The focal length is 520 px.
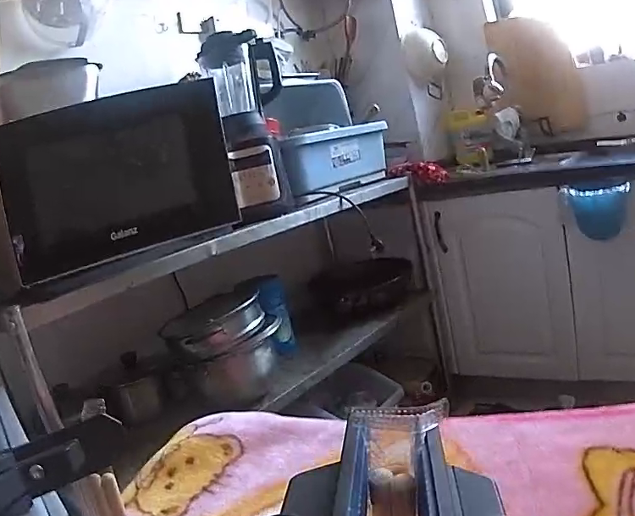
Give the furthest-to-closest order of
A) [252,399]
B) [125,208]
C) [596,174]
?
[596,174] > [252,399] > [125,208]

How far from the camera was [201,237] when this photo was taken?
998mm

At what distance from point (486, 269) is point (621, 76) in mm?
909

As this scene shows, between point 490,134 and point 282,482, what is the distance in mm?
1523

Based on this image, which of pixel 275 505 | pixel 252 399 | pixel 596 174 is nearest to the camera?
pixel 275 505

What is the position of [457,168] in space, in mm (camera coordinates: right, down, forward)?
(462, -306, 1682)

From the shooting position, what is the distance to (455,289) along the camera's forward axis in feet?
5.188

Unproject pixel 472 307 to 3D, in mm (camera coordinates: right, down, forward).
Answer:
(479, 153, 1562)

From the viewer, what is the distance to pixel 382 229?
1.653 m

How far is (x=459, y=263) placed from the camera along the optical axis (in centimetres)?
154.7

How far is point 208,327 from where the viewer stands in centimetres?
99.8

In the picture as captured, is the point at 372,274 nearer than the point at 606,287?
No

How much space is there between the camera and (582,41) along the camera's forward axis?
65.51 inches

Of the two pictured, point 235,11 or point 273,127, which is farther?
point 235,11

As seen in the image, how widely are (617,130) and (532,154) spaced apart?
1.190 feet

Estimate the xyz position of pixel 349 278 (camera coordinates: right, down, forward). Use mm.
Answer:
(95, 61, 1555)

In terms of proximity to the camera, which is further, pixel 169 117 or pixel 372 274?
pixel 372 274

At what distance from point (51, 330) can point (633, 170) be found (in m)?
1.459

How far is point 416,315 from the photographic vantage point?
161.4 cm

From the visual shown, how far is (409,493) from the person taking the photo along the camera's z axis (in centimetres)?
9.6

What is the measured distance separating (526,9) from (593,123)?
542mm

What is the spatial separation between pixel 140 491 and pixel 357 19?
67.90 inches

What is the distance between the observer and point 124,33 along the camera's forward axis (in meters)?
1.256
